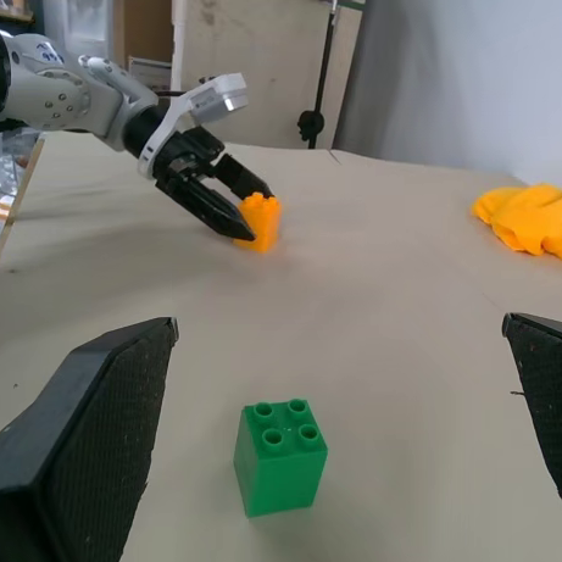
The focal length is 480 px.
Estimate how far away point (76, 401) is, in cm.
6.5
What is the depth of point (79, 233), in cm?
38.7
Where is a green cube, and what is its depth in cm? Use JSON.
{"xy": [281, 456], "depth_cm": 19.5}
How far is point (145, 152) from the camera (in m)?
0.392
